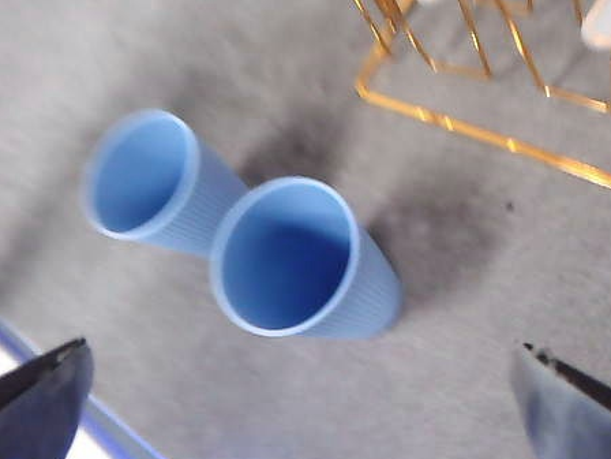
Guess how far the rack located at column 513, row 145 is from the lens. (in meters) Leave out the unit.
0.381
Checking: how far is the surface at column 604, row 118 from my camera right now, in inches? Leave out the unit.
14.3
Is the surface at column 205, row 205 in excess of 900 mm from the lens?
No
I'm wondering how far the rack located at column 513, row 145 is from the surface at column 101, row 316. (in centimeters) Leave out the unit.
33.3
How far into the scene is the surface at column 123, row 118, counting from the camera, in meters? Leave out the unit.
0.551
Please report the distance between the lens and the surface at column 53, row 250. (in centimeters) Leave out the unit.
53.8
